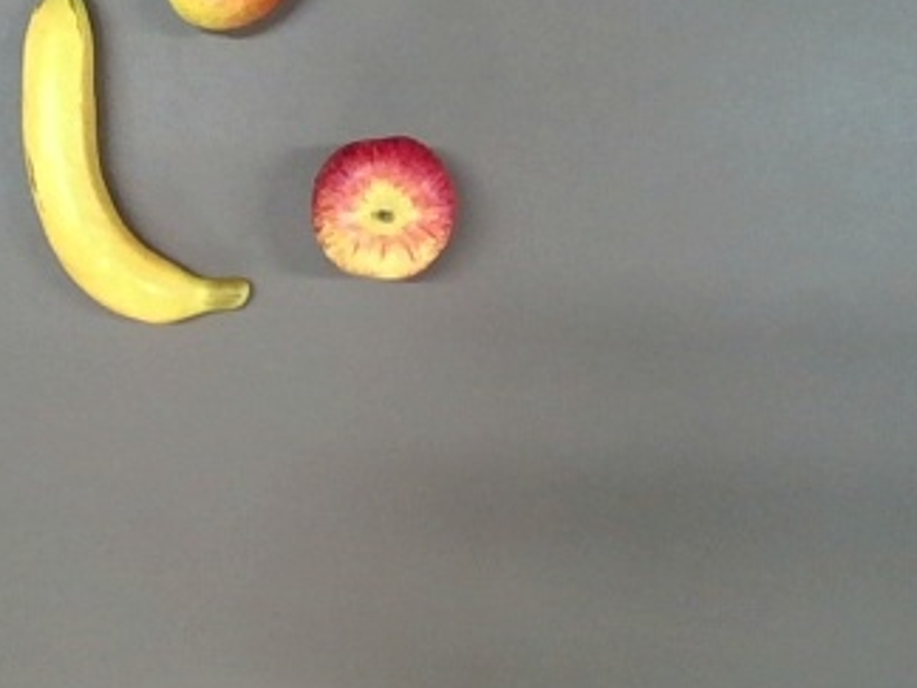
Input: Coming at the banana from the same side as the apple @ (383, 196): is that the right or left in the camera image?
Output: Right
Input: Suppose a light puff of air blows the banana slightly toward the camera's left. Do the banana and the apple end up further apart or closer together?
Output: Further apart
